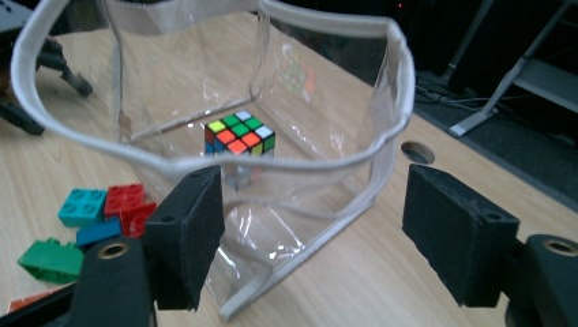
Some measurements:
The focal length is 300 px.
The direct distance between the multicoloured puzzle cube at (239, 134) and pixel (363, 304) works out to 20.1cm.
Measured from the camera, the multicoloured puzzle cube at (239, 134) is 30.9cm away.
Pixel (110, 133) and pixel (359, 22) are 32.5cm apart.
